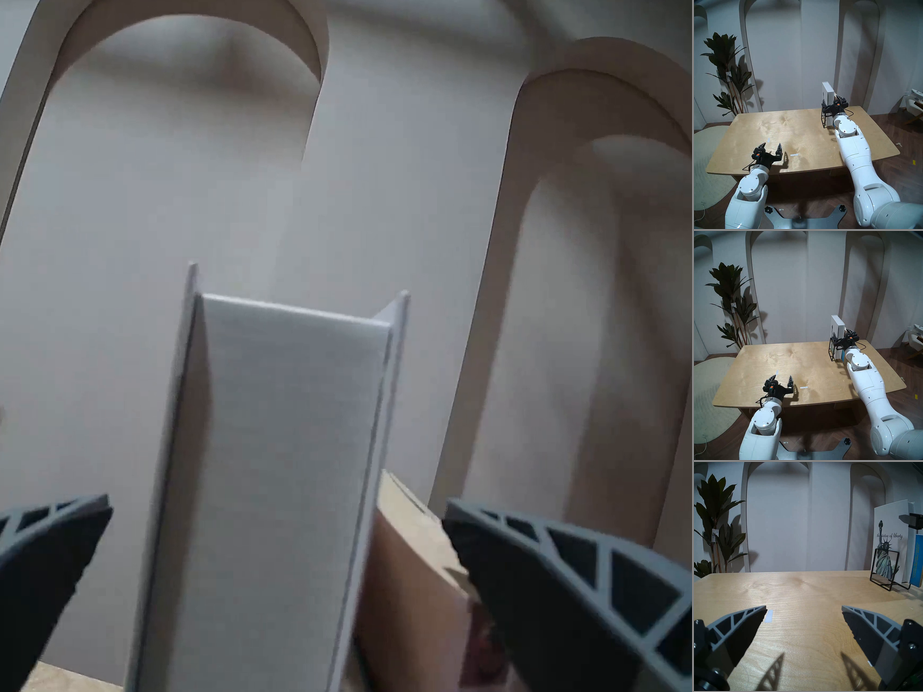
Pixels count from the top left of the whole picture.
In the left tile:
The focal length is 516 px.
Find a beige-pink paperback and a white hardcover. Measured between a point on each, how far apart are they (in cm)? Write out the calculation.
Beige-pink paperback: at (420, 568), depth ~ 12.9 cm
White hardcover: at (267, 492), depth ~ 9.5 cm
Difference across the image ~ 4.8 cm
Depth difference = 12.9 - 9.5 = 3.4 cm
Total distance = sqrt(difference across the image**2 + depth difference**2) = sqrt(4.8**2 + 3.4**2) = 5.9 cm
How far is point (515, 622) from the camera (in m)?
0.09
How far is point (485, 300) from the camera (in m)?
1.43
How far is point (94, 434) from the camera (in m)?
1.40
